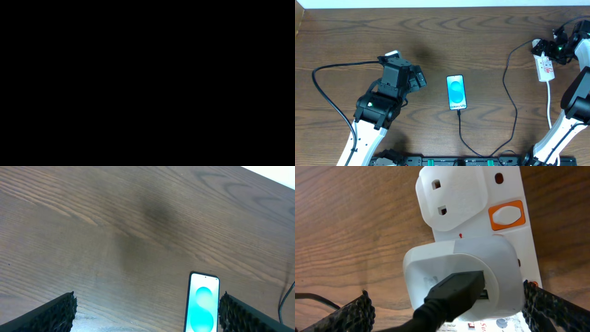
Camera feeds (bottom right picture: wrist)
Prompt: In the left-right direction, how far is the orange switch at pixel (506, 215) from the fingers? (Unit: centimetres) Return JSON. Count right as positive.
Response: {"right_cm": 4.1}

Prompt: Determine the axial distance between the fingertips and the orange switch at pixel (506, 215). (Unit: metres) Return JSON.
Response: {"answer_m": 0.022}

